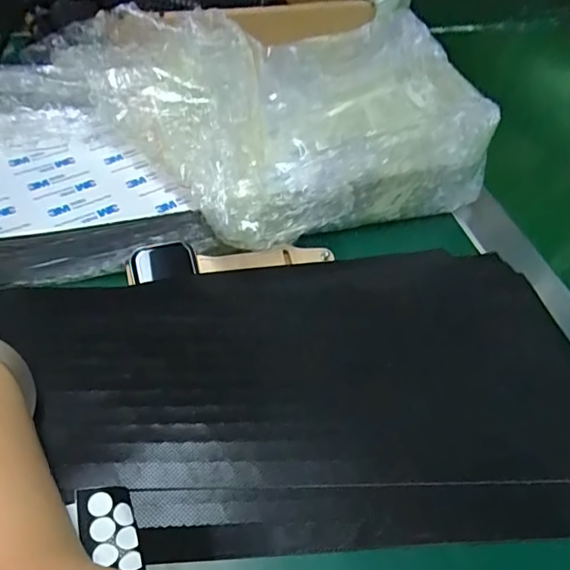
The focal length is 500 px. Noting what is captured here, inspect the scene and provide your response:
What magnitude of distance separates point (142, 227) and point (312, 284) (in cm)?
10.7

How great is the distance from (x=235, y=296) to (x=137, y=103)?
0.135m

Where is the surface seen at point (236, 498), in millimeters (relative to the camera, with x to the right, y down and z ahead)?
(-22, 96, 209)

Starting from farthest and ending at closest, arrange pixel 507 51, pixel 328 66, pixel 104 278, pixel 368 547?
pixel 507 51, pixel 328 66, pixel 104 278, pixel 368 547

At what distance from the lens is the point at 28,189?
0.964 ft

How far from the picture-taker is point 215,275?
304 mm

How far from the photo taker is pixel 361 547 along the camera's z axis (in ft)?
0.681

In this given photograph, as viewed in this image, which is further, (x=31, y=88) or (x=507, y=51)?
(x=507, y=51)

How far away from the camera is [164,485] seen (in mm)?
206

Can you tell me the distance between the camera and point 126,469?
20.6cm

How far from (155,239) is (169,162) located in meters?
0.045

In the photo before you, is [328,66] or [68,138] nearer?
[68,138]

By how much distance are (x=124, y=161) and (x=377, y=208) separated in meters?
0.167

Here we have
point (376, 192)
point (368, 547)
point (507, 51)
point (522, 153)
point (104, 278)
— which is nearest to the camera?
point (368, 547)

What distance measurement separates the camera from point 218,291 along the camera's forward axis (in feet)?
0.985

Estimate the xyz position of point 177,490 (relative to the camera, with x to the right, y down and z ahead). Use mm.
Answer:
(-48, 92, 206)

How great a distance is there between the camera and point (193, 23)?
14.13 inches

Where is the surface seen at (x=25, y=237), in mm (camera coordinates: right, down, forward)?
(-144, -26, 267)

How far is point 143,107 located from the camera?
32.2 cm

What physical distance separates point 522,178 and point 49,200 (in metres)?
0.771

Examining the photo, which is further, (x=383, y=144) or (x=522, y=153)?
(x=522, y=153)

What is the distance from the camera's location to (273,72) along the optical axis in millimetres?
377

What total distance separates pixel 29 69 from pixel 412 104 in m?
0.248
